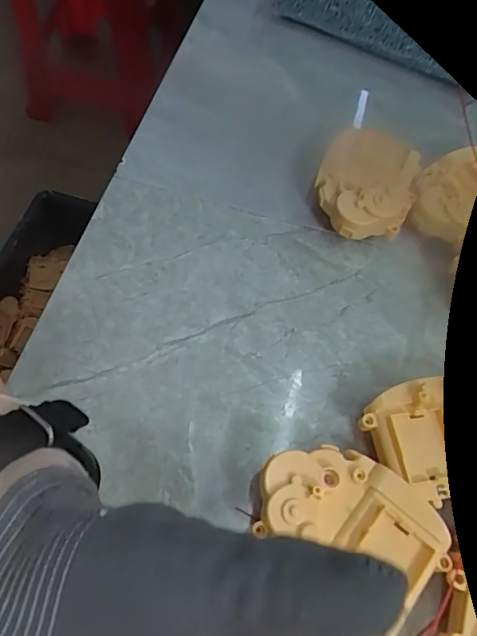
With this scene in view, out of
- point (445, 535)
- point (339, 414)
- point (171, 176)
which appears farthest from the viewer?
point (171, 176)

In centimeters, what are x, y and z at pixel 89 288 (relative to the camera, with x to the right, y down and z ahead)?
(-10.4, -2.1, 35.3)

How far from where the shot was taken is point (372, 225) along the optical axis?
0.367 metres

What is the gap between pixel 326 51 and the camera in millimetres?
539

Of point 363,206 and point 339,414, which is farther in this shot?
point 363,206

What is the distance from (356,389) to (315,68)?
1.209ft

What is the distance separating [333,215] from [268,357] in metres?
0.119

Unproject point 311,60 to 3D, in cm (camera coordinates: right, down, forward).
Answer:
(7.7, -27.2, 53.3)

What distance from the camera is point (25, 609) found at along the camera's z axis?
0.137 m

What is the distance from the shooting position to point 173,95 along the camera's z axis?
18.22 inches

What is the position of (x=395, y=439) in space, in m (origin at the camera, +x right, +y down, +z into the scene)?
(0.092, 0.071, 0.294)

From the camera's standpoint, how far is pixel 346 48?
53.8cm

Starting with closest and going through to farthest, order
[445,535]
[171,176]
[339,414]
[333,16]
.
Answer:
1. [445,535]
2. [339,414]
3. [171,176]
4. [333,16]

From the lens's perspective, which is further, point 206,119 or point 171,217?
point 206,119

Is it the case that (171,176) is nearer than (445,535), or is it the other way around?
(445,535)

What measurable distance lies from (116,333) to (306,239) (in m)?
0.163

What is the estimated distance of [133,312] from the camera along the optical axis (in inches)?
13.72

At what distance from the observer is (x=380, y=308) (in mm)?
371

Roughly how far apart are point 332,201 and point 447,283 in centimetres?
10.6

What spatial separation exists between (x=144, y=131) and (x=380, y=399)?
0.295 m

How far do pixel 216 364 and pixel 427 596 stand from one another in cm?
18.1

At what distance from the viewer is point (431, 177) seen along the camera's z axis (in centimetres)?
39.9

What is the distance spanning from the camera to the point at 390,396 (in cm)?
30.4
